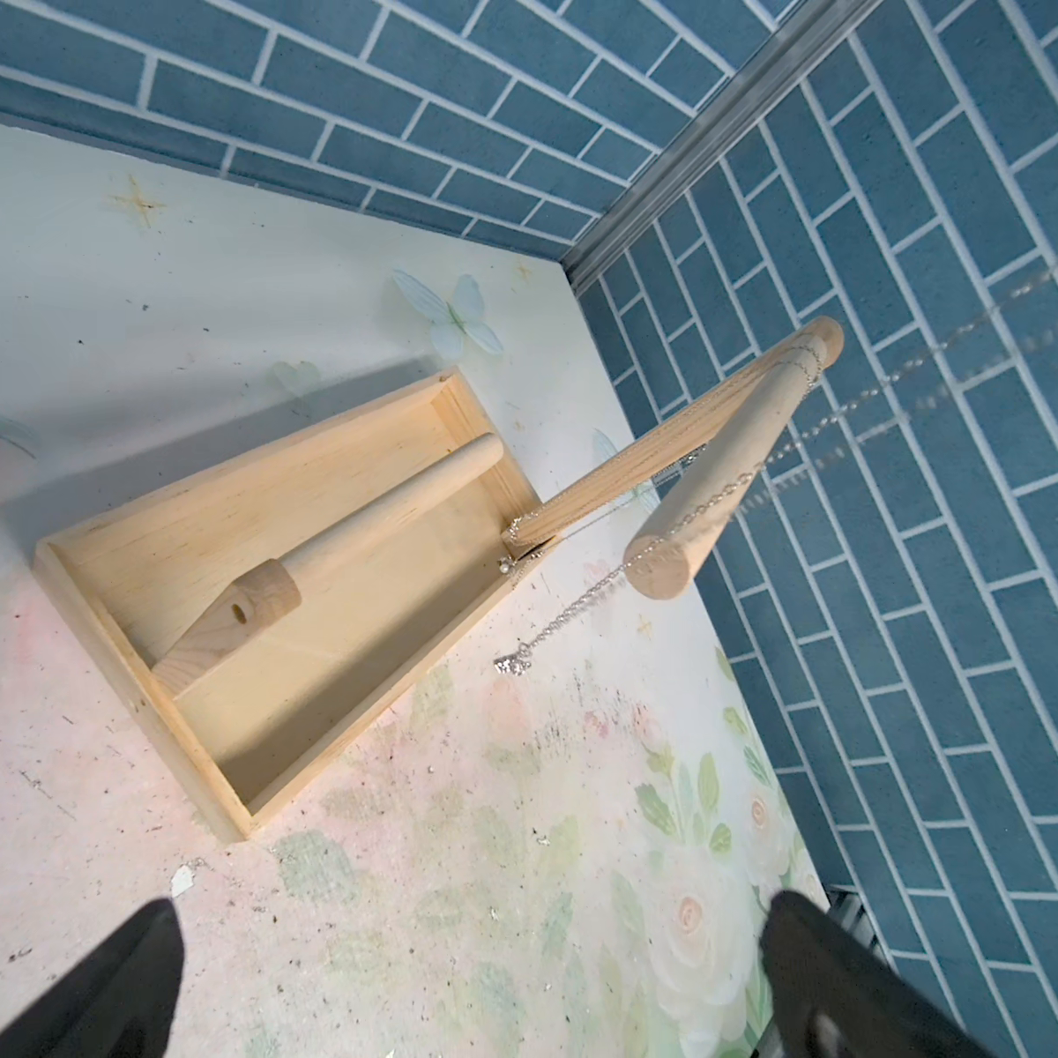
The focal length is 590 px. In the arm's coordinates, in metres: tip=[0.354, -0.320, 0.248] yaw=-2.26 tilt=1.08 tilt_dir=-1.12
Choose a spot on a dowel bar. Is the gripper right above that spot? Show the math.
Dowel bar: pixel (718, 476)
Spot straight below the gripper: (145, 894)
Gap right in the picture ~ 0.079 m
Gap up in the picture ~ 0.102 m
Picture right, in the arm's axes = (cos(yaw), sin(yaw)) = (cos(-2.26), sin(-2.26)) = (-0.636, -0.772)
Picture up, in the arm's axes = (-sin(yaw), cos(yaw)) = (0.772, -0.636)
Move = gap right * picture right + gap up * picture up = 0.079 * (-0.636, -0.772) + 0.102 * (0.772, -0.636) = (0.028, -0.126) m
Target = tip + move = (0.354, -0.320) + (0.028, -0.126) = (0.382, -0.446) m
Length of the move = sqrt(0.028**2 + (-0.126)**2) = 0.129 m
Lined up (within 0.02 m)? 0.129 >= 0.02, so no
